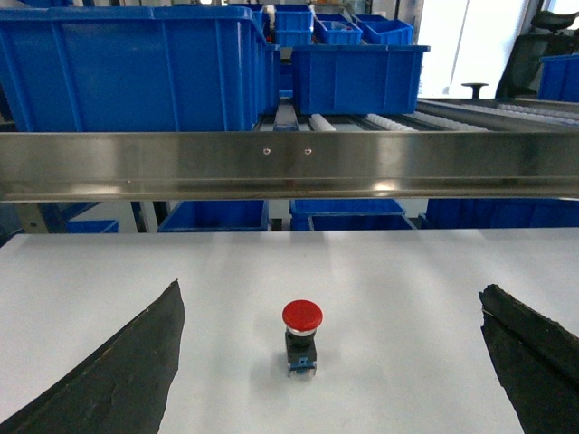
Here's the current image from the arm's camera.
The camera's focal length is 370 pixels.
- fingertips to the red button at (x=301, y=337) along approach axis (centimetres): 16.9
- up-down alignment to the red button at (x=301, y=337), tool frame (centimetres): down 19.6
